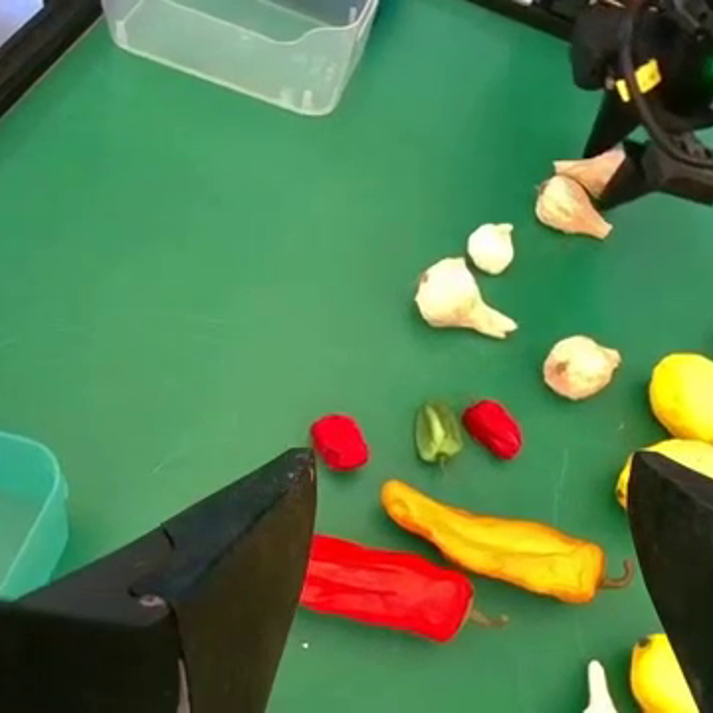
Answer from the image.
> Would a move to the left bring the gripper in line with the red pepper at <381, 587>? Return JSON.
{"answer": true}
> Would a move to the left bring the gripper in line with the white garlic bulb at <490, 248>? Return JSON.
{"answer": false}
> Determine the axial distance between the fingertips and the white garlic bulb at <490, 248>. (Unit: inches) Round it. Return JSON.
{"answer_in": 14}
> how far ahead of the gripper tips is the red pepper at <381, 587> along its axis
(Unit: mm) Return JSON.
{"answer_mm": 154}
